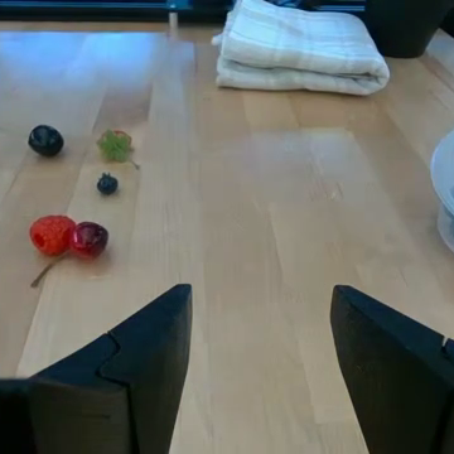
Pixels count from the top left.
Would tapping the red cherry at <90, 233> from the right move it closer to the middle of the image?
No.
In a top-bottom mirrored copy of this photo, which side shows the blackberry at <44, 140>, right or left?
Left.
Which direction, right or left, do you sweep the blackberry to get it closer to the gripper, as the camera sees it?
Right.
